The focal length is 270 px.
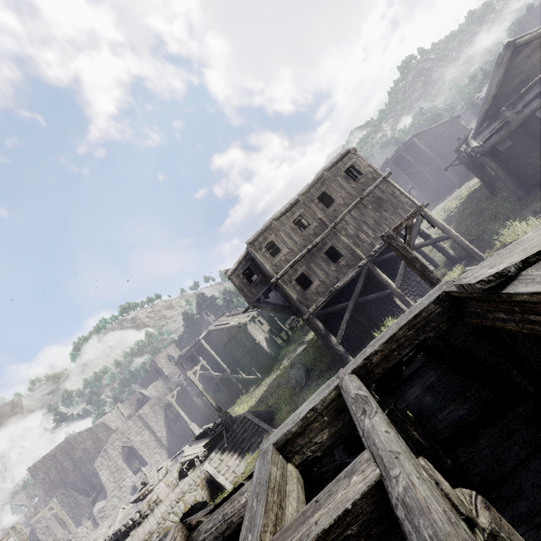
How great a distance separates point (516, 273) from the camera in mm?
3436

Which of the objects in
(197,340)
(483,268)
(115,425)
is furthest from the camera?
(115,425)

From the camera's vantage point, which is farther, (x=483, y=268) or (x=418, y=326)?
(x=418, y=326)

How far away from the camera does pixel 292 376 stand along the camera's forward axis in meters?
20.3

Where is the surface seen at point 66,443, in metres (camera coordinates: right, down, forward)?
(-35.54, 30.10, 47.09)

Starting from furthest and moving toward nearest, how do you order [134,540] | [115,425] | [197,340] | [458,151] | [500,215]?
[115,425]
[197,340]
[458,151]
[500,215]
[134,540]

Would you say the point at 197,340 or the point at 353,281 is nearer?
the point at 353,281

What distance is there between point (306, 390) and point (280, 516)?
602 inches

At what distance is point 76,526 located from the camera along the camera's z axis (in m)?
36.3

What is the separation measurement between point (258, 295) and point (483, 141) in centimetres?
1916

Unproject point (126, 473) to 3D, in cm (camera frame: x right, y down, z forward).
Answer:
(-1792, 2527, 3362)

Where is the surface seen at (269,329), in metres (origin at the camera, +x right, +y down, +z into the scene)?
(-0.18, 8.37, 38.53)

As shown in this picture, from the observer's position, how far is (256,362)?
117ft

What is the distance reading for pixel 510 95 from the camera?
17.5 metres

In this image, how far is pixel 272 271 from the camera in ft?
53.7

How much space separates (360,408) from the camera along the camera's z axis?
146 inches

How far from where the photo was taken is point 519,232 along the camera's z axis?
1438 cm

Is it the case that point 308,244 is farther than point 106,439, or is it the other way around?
point 106,439

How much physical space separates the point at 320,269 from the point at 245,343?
22757 mm

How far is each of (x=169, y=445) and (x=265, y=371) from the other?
16918 mm

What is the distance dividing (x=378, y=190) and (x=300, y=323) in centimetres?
2549

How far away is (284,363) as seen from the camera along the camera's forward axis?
30047mm

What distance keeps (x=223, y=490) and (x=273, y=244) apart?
15.5 meters
